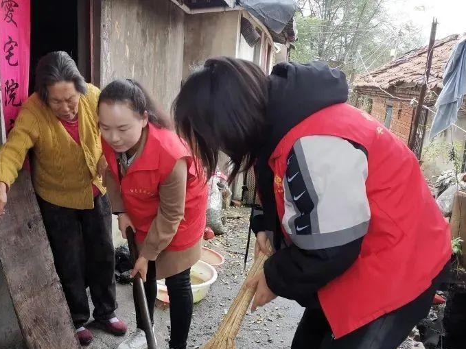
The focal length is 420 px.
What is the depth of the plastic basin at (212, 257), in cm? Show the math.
Opposite edges: (201, 250), (224, 262)
True size ≈ 31.1 cm
Size in pixels = √((224 - 201)² + (262 - 250)²) = 26 px
Depth = focal length × true size / size in pixels = 420 × 31.1 / 26 = 502.4 cm
